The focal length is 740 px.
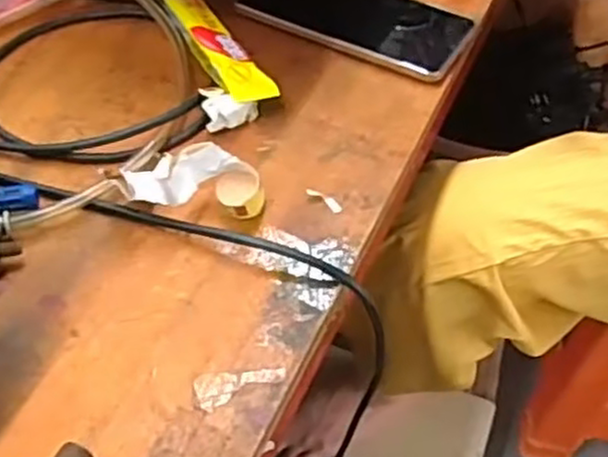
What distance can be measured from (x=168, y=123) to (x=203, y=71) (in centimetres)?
5.0

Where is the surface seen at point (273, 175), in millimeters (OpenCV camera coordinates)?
(-19, -32, 452)

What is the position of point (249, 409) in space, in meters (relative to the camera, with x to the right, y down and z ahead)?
(-0.026, 0.085, 0.348)

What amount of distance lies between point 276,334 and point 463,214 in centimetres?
21.8

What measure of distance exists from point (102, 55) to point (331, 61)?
16.1 centimetres

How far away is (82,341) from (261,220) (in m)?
0.120

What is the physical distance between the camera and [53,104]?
0.491 m

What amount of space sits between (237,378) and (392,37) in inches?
19.17

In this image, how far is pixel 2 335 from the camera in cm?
37.5

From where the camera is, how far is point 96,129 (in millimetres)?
473

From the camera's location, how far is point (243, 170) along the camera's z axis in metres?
0.417

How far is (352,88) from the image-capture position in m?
0.503

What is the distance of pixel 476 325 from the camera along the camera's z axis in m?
0.598

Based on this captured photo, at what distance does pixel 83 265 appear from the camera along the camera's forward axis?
40.2 cm

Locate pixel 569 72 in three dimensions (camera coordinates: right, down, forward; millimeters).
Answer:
(288, -169, 817)

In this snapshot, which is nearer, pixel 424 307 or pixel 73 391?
pixel 73 391

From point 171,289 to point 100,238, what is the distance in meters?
0.055

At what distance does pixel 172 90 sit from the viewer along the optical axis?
0.497 m

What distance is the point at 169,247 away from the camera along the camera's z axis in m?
0.411
